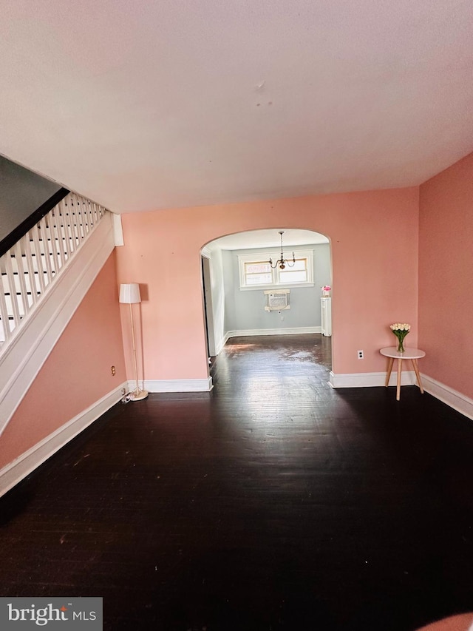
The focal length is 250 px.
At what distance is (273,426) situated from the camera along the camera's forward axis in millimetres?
2490

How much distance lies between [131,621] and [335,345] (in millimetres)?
2904

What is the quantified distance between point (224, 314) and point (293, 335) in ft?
6.23

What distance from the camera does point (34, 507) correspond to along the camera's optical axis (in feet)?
5.63

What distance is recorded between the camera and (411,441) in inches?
84.4

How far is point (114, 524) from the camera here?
155cm

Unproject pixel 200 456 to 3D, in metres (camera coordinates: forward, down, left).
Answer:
(2.11, 1.18, 0.30)

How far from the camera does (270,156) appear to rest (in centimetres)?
204

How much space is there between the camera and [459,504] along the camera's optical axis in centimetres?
154

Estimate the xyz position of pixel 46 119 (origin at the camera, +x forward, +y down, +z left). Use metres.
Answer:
(1.47, -1.14, 1.10)

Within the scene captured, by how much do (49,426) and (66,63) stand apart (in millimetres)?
2570

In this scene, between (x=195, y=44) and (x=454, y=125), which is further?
(x=454, y=125)

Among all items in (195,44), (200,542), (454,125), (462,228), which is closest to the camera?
(195,44)

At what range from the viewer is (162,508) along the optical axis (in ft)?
5.37

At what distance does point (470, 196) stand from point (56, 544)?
3.98m

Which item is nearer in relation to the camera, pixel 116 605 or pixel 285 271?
pixel 116 605

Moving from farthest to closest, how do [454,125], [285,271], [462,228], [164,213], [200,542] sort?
[285,271], [164,213], [462,228], [454,125], [200,542]

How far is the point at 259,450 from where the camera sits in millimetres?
2133

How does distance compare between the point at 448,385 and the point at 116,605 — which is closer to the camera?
the point at 116,605

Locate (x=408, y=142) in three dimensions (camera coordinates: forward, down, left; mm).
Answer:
(1929, -1317, -1309)

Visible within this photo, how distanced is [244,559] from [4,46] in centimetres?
255

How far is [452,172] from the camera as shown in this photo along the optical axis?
240 centimetres

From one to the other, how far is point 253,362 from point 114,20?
4200 mm
